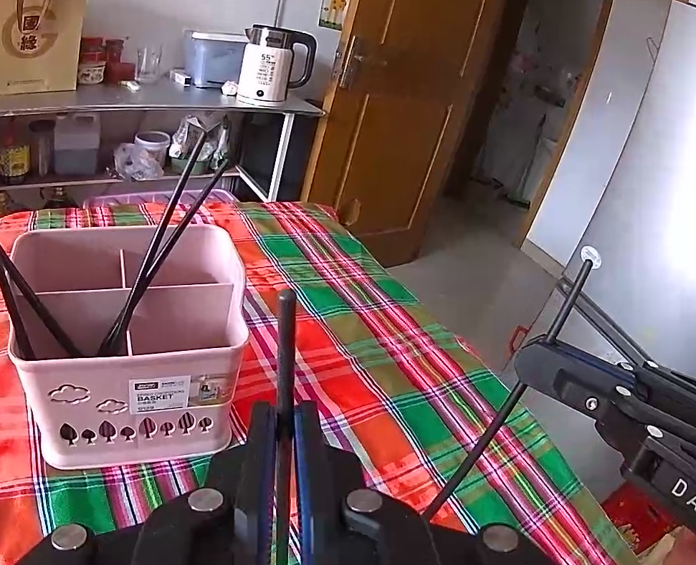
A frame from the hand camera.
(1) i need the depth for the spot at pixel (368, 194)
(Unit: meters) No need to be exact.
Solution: 1.70 meters
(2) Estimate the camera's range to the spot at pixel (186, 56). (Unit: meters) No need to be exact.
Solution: 1.28 meters
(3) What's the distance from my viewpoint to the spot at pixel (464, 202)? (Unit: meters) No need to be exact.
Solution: 3.35 meters
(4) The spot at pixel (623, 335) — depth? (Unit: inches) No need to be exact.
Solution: 34 inches
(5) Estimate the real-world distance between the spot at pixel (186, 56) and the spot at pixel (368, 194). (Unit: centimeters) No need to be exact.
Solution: 86 centimeters
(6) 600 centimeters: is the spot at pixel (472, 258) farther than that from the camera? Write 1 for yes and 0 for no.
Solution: 0
